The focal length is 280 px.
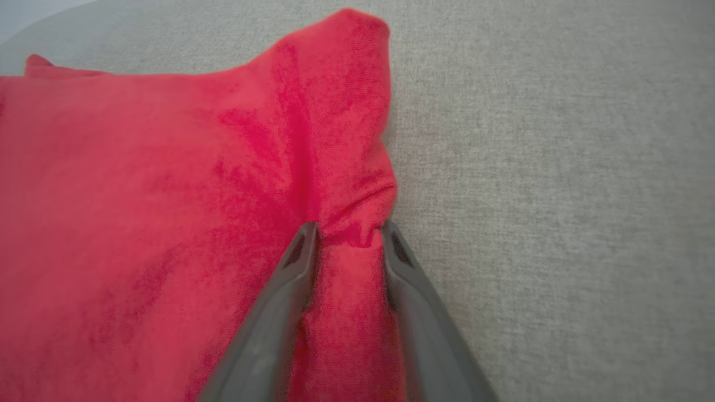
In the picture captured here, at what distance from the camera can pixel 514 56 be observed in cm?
12.2

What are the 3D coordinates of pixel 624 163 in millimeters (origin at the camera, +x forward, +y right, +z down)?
(93, 95, -21)

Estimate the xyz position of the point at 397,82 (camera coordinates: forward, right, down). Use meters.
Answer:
(0.126, 0.018, -0.065)

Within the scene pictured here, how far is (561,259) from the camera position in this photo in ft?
0.28

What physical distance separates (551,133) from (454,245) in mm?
59

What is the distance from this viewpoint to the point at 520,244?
0.09m

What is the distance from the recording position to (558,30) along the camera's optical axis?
125 millimetres

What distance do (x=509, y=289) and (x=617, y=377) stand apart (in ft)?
0.12

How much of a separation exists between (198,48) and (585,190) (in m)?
0.22

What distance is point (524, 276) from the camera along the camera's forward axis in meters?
0.09

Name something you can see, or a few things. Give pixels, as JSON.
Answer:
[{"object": "red cloth", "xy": [168, 223]}]

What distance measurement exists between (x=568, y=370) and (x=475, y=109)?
0.320ft

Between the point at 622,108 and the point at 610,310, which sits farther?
the point at 622,108

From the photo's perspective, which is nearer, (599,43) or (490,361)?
(490,361)

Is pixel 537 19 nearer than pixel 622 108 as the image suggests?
No

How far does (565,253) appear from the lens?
8.6 centimetres

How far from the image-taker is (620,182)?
9.1 cm

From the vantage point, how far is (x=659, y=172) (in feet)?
0.29
